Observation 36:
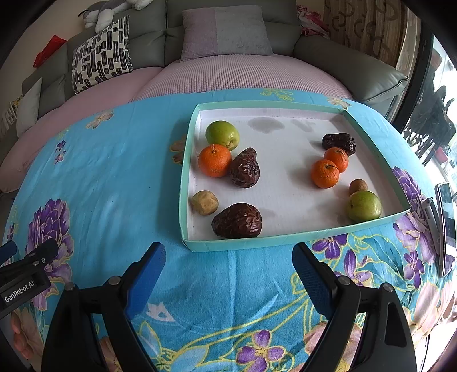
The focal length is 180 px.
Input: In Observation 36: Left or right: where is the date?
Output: Right
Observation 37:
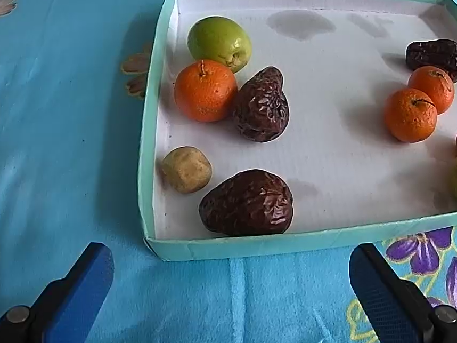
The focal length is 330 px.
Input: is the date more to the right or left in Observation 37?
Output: Right
